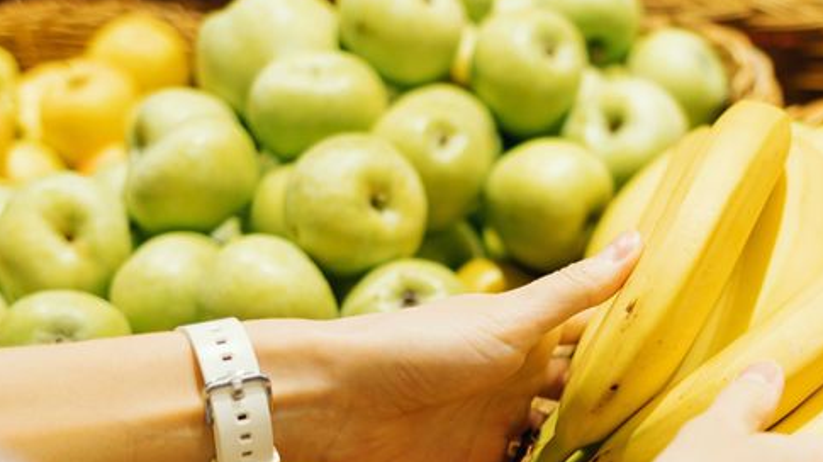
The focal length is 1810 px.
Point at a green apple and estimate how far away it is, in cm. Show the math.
Pixel: (443, 146)
Edge pixels: (425, 87), (464, 218)
Size in the image = √((464 − 425)² + (218 − 87)²) = 137 px
Physical size ≈ 7.2 cm
Depth = focal length × physical size / size in the image = 1810 × 7.2 / 137 = 95.1 cm
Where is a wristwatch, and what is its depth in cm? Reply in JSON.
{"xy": [235, 411], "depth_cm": 68.9}
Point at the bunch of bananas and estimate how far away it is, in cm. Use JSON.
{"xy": [745, 303], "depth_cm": 71.2}
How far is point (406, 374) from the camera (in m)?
0.706
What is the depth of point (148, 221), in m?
0.932
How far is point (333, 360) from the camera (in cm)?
70.3
